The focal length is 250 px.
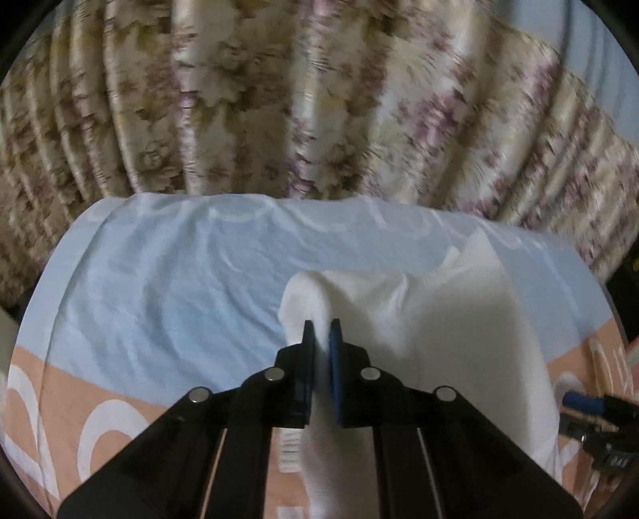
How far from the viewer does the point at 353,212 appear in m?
0.28

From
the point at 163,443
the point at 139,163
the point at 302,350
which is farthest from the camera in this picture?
the point at 139,163

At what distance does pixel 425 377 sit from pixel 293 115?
0.46m

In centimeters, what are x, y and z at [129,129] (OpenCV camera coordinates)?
(-37.0, -25.7, 31.5)

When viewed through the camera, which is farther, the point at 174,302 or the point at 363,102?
the point at 363,102

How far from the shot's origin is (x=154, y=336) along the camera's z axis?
0.506 ft

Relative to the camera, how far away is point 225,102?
32.7cm

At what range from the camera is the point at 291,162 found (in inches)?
18.59

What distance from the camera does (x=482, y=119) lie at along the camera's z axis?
1.270ft

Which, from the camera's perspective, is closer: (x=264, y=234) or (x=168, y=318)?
(x=168, y=318)

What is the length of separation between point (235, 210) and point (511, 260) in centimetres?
37.1

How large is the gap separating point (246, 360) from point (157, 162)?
1.600ft

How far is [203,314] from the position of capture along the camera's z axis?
0.18 meters

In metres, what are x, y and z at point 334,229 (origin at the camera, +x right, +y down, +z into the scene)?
(0.015, -0.034, 0.258)

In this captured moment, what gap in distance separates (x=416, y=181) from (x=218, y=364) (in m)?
0.45

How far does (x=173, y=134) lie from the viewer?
0.41 meters

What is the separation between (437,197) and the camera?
22.93 inches

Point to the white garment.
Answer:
(431, 319)
